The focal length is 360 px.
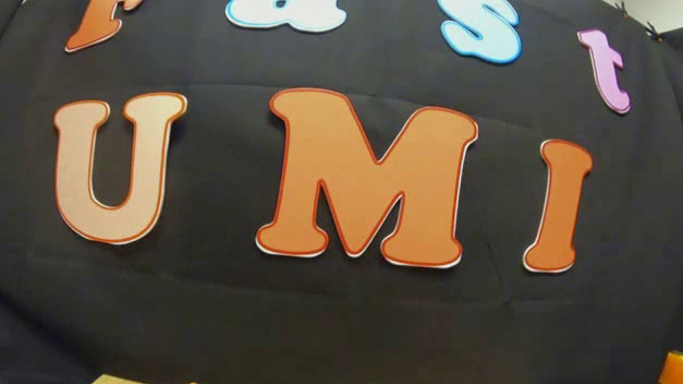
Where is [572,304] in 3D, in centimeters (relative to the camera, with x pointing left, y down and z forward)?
(-50.4, 24.3, 58.9)

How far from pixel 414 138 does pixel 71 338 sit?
0.903 m

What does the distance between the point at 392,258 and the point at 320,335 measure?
22.7cm

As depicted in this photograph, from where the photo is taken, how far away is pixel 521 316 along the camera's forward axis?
2.010ft

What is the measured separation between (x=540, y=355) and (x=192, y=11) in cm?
110.6

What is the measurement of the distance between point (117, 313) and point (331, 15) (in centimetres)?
81.6

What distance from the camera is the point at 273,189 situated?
60.6cm

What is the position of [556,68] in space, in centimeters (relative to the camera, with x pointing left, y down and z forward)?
(-44.9, -30.5, 58.3)

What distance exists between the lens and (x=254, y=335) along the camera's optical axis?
61.7cm

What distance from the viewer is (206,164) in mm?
590

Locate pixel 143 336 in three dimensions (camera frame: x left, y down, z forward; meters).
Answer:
(0.418, 0.340, 0.592)

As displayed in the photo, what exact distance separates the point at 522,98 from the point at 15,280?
3.970ft

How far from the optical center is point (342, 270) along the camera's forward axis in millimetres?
627

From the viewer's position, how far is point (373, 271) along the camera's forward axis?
2.066 feet

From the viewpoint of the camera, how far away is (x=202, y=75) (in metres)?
0.577

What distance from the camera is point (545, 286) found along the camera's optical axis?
59.9 centimetres

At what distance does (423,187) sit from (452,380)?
0.491 metres

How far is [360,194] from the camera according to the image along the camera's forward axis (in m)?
0.615
